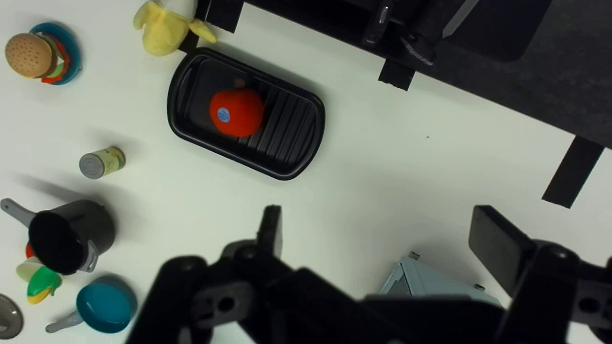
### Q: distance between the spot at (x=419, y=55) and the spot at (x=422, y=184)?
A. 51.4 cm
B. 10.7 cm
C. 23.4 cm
C

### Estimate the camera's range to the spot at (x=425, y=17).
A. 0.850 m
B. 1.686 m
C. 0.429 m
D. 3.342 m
C

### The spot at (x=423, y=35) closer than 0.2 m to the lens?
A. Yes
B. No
B

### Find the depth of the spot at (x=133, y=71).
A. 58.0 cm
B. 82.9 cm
A

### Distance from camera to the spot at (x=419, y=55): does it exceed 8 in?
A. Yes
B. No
A

